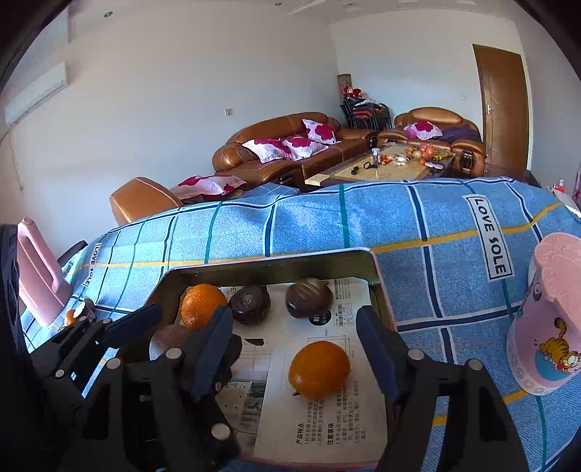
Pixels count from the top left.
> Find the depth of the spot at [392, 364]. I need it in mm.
67 mm.
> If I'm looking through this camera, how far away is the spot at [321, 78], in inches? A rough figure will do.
116 in.
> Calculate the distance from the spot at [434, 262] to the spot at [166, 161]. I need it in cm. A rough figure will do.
244 cm.
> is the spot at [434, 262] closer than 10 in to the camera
Yep.
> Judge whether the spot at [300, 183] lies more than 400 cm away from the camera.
Nope.
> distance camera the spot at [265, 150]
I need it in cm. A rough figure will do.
200 cm.
